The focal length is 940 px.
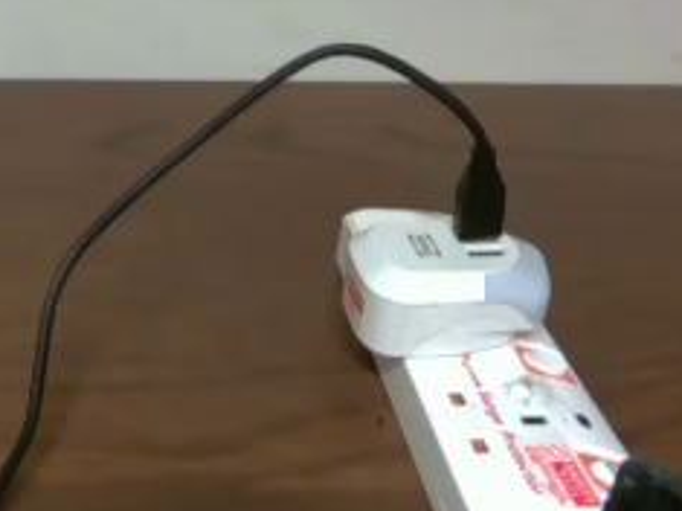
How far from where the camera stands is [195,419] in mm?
348

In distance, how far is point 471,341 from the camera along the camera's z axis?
0.360 metres

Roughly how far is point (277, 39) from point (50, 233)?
0.243m

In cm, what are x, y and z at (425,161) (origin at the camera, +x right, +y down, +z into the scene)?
(4.3, -5.2, 54.0)

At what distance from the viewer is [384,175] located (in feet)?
1.704

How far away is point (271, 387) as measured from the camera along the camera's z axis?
370 millimetres

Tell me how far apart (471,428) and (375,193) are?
19.5 cm

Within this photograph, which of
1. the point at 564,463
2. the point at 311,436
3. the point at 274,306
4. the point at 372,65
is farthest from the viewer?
the point at 372,65

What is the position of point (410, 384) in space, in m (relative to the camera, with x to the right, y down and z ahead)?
(0.022, 0.046, 0.353)

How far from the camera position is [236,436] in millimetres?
344

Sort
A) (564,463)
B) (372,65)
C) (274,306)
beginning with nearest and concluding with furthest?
(564,463) < (274,306) < (372,65)

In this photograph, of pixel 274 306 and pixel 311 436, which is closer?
pixel 311 436

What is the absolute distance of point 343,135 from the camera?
0.559 meters

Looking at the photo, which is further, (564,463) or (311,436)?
(311,436)

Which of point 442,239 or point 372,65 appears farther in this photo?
point 372,65

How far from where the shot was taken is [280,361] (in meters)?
0.382

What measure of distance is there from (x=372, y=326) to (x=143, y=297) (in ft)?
0.352

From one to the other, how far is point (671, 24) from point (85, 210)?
0.416 metres

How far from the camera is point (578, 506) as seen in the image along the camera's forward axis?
307 millimetres

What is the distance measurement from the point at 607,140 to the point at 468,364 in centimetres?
27.0

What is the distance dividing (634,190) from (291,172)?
17.4 centimetres

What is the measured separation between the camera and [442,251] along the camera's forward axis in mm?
358

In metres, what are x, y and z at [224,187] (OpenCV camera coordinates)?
(-0.061, -0.036, 0.494)
